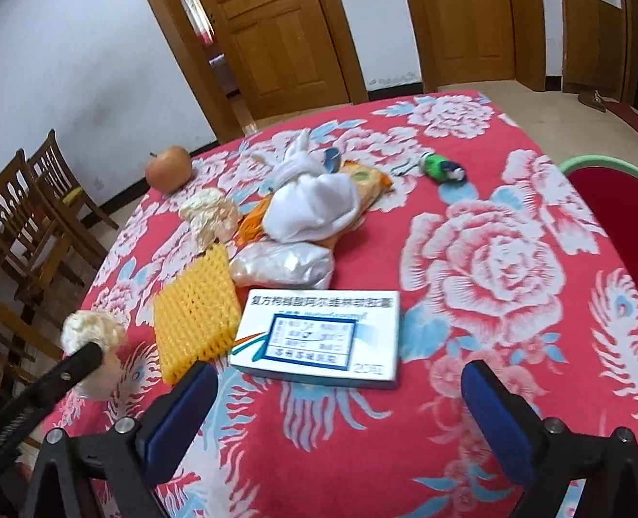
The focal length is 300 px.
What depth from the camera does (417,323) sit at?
157 millimetres

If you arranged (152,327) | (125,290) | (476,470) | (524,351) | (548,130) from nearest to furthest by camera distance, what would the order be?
(476,470), (524,351), (152,327), (125,290), (548,130)

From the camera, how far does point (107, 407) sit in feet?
0.60

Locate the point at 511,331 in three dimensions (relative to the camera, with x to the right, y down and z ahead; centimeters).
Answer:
(10.5, 3.8, 13.5)

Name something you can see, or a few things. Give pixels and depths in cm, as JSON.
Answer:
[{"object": "white-and-blue box", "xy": [323, 337], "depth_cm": 14.6}]

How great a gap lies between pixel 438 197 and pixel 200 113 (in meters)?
1.84

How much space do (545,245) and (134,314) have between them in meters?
0.35

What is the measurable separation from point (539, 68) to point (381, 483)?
7.886 ft

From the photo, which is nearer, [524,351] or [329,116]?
[524,351]

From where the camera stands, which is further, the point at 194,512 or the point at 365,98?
the point at 365,98

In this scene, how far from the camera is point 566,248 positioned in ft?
0.50

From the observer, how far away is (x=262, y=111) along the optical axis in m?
2.04

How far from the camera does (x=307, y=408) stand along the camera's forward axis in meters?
0.14

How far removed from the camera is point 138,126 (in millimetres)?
1579

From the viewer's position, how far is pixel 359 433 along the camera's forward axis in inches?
5.04

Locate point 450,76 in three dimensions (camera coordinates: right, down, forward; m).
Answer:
(0.893, -1.307, 1.652)

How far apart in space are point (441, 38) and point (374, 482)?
2209 millimetres

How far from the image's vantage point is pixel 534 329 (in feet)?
0.42
